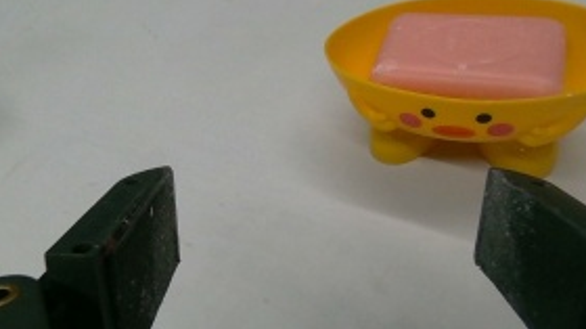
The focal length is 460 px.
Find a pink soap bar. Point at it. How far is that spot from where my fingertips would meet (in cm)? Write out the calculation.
Where the fingertips would meet: at (325, 215), depth ≈ 11.2 cm
Pink soap bar: at (453, 55), depth ≈ 19.1 cm
Ahead = object depth − fingertip depth = 19.1 − 11.2 = 7.9 cm
Right of the fingertips ≈ 6.0 cm
Down from the fingertips ≈ -6.1 cm
Distance = √(ahead² + right² + down²) = √(7.9² + 6.0² + (-6.1)²) = 11.6 cm
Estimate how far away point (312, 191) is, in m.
0.23
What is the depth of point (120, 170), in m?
0.28
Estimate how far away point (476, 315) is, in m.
0.18
